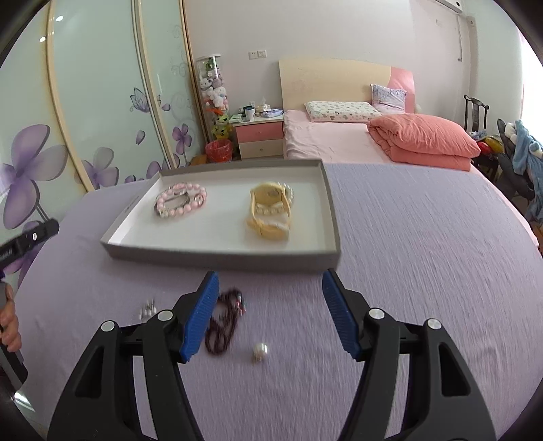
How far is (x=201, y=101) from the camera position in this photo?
185.9 centimetres

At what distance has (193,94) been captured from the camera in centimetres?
179.0

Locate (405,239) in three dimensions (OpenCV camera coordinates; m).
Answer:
(0.175, 0.025, 0.231)

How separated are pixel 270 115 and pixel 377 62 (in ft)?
4.372

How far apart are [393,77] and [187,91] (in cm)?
212.6

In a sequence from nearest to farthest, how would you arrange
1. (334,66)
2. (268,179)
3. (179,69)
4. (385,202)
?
(385,202) → (268,179) → (179,69) → (334,66)

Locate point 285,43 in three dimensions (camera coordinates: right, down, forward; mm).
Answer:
(141, -1736, 1506)

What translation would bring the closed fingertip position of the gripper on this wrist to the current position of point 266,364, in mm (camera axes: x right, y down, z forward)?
(-5, 85, 17)

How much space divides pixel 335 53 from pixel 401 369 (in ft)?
7.715

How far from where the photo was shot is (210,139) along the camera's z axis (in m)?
2.188

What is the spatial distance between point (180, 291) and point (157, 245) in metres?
0.096

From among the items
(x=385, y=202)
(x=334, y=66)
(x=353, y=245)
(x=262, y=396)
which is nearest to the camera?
(x=262, y=396)

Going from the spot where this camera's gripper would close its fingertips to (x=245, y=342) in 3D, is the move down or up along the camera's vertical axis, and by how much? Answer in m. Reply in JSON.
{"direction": "down", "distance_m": 0.073}

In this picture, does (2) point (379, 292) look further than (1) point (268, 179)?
No

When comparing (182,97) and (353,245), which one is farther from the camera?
(182,97)

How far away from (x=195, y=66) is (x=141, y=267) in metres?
2.218

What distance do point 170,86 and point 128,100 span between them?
22.12 inches

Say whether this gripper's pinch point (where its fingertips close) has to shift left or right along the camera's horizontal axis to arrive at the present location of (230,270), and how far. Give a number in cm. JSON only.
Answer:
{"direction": "left", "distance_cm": 4.5}

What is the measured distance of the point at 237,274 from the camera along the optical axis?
222 mm

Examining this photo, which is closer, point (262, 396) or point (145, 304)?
point (262, 396)

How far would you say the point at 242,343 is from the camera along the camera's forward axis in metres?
0.163

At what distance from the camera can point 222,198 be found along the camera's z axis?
0.333 m

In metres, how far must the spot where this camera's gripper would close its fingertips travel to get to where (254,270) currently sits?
0.091

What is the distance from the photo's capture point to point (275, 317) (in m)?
0.181

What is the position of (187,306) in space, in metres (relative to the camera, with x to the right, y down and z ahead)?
(-0.036, 0.038, 0.081)

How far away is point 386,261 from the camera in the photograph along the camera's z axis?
212 millimetres

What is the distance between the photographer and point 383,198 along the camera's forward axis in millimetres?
298
